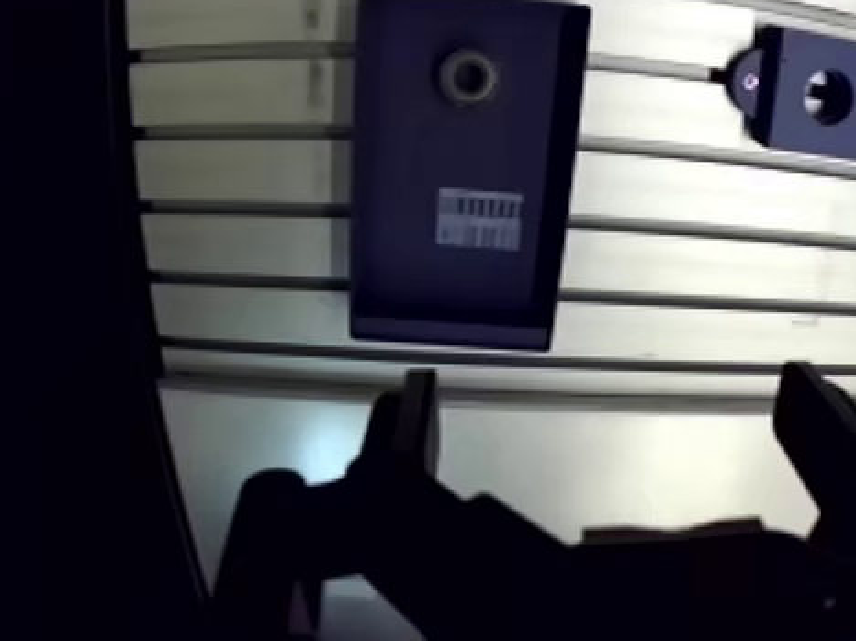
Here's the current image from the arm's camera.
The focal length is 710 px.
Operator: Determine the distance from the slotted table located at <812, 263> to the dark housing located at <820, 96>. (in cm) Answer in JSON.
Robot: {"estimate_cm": 11.6}
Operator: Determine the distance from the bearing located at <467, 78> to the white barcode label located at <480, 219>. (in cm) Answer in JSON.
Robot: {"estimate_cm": 8.7}
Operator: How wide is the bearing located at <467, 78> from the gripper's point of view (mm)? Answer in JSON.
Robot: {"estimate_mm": 33}
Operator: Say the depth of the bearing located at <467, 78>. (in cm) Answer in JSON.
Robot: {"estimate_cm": 38.8}
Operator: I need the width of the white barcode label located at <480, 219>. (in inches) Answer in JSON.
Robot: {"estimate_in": 1.4}
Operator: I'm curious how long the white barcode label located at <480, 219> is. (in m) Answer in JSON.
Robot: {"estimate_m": 0.052}
